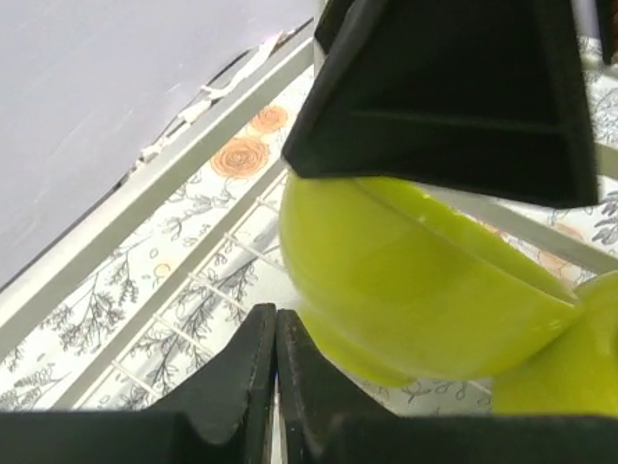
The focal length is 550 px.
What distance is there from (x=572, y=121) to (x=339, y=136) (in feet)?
0.176

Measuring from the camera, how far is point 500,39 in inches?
3.86

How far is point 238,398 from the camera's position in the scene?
83 mm

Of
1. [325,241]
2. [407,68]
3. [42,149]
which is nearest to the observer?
[407,68]

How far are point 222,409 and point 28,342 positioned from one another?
24.5cm

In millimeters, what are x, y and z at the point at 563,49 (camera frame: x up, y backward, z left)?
(30, -92, -42)

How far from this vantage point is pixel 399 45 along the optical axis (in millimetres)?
109

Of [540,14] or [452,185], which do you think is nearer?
[540,14]

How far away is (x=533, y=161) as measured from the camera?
0.116 meters

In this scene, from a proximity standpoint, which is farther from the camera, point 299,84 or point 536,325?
point 299,84

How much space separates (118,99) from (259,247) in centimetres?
14.0

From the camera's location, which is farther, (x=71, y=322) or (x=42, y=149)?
(x=42, y=149)

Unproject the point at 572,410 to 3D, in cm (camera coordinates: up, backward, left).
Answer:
(-5.4, -16.6, -8.0)

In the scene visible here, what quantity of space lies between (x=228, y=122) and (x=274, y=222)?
0.108 m

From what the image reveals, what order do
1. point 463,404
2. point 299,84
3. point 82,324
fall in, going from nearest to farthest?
point 463,404 < point 82,324 < point 299,84

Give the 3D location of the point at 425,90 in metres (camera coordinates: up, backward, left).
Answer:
(0.029, -0.115, -0.024)

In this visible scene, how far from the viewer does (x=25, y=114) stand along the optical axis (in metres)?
0.295

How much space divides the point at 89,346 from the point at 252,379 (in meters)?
0.217

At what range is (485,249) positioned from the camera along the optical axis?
19.9 cm

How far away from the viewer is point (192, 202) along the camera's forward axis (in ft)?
1.106

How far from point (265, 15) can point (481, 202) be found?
10.82 inches

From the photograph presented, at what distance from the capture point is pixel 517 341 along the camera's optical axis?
0.577 ft

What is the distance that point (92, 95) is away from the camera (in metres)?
0.333
